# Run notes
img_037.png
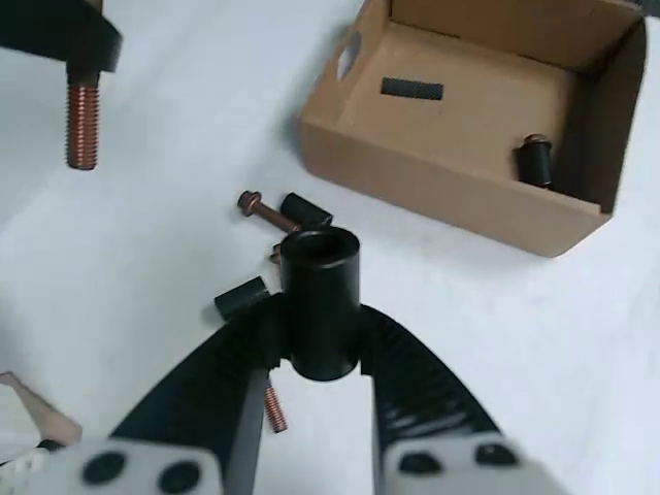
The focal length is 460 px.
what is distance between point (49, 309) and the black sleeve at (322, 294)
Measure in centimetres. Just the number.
27.6

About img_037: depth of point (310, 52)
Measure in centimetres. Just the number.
40.5

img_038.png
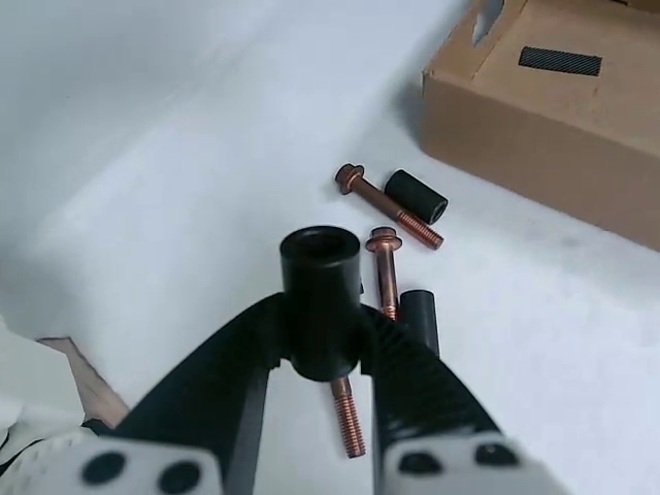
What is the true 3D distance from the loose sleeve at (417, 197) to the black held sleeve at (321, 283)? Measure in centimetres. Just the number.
16.8

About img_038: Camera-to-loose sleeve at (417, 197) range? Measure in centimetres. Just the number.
26.8

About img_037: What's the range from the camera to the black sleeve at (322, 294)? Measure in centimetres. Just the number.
11.4

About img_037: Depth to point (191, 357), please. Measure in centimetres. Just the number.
10.8

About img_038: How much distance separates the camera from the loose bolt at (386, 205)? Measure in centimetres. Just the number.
27.5

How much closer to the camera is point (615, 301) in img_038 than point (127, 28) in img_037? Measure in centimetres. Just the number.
17.8

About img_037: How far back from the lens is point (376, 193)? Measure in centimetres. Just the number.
33.8

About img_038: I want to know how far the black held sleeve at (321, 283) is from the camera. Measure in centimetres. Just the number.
11.1

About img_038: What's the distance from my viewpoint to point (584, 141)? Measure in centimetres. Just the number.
22.0

